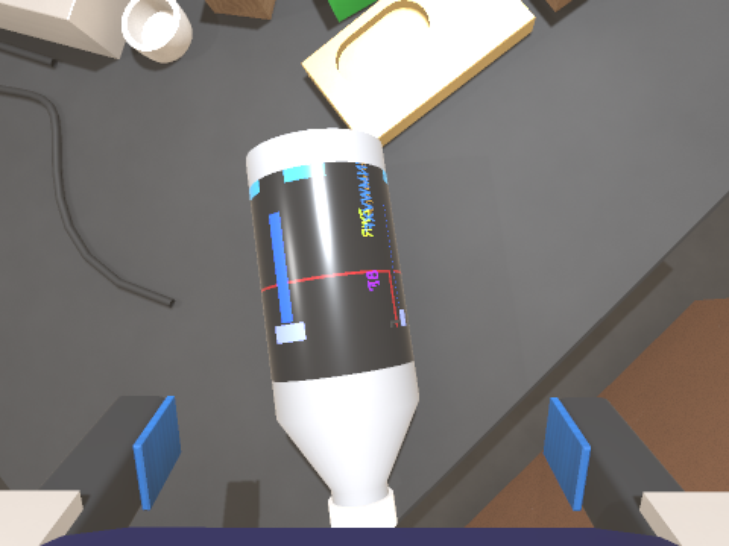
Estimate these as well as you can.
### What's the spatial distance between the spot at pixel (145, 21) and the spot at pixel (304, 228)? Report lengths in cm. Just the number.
19.2

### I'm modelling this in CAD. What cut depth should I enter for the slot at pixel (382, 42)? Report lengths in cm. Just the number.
0.7

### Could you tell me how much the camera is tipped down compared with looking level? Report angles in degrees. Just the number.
79

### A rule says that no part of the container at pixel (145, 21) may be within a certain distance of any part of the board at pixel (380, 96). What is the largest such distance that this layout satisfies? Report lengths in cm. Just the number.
7.5

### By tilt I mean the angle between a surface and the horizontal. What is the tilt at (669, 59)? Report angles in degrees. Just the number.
0

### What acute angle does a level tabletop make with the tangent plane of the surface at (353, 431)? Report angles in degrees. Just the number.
33

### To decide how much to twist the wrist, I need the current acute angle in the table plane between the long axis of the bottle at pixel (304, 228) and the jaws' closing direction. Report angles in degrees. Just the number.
82

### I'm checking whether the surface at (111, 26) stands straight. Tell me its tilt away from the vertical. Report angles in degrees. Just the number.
0

